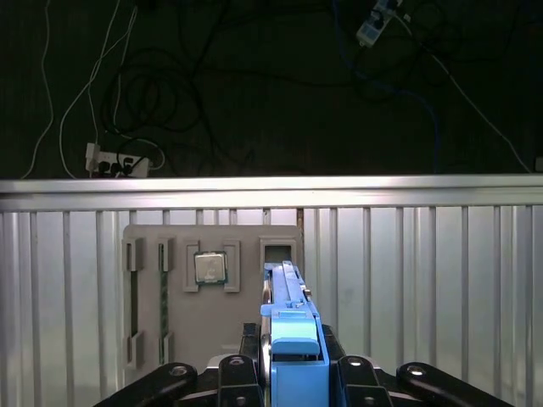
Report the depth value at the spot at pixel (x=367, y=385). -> 9.8 cm
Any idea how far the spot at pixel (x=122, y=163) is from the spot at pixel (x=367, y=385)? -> 128.3 cm
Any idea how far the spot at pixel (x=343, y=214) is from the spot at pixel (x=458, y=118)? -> 109.7 cm
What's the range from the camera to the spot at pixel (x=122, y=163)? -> 122.5 cm
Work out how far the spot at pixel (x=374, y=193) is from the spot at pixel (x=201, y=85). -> 100.5 cm
